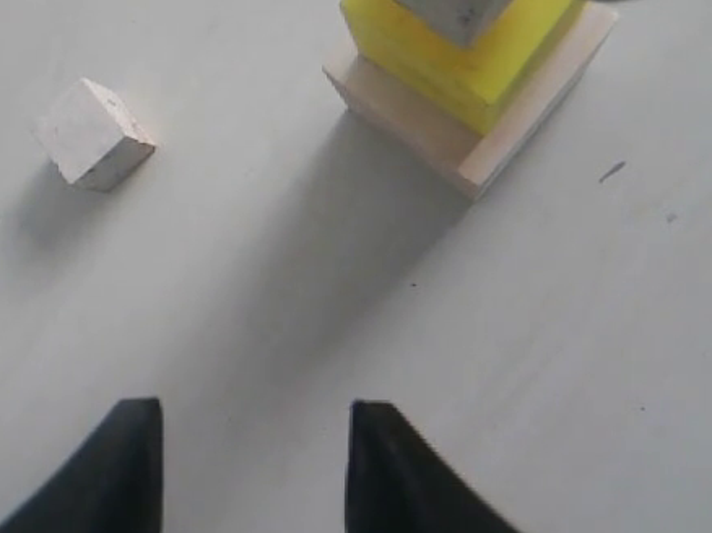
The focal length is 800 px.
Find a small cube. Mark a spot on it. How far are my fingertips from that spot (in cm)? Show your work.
Where the fingertips would meet: at (264, 459), depth ≈ 12.0 cm
Small cube: at (93, 134), depth ≈ 39.3 cm
Ahead = object depth − fingertip depth = 39.3 − 12.0 = 27.3 cm
Right of the fingertips ≈ -8.0 cm
Down from the fingertips ≈ -8.7 cm
Distance = √(ahead² + right² + down²) = √(27.3² + (-8.0)² + (-8.7)²) = 29.7 cm
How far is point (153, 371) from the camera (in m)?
0.425
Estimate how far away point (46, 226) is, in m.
0.443
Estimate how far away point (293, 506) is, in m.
0.404
